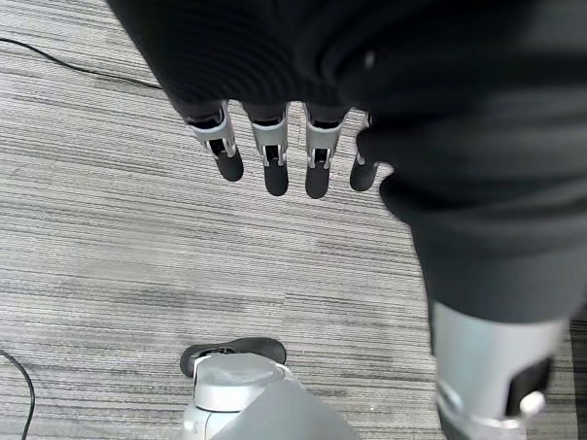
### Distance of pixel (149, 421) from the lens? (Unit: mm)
489 millimeters.

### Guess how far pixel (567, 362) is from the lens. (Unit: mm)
643 millimeters.

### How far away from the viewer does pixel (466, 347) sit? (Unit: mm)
67 millimeters.

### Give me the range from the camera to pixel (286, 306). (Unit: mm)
573 millimeters.

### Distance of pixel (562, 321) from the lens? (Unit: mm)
60 millimeters.

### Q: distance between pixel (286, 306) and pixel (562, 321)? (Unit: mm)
539 millimeters.

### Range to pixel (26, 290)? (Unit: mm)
515 millimeters.

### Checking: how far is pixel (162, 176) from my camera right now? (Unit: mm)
603 millimeters.

